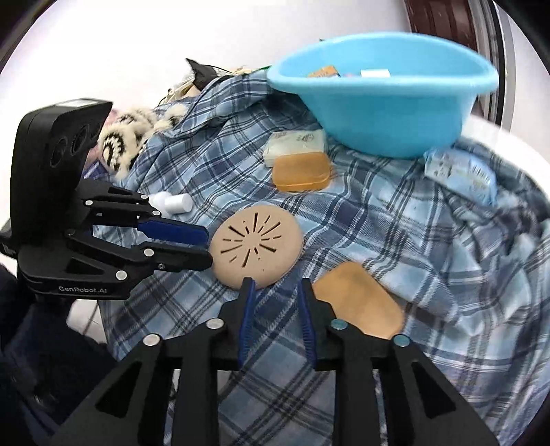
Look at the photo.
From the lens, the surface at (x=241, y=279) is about 15 centimetres away.
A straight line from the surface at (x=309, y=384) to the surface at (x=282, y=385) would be 2 centimetres long.
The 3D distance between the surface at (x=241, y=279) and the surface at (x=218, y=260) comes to 3 centimetres.
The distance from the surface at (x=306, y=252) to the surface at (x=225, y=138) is 25 centimetres.
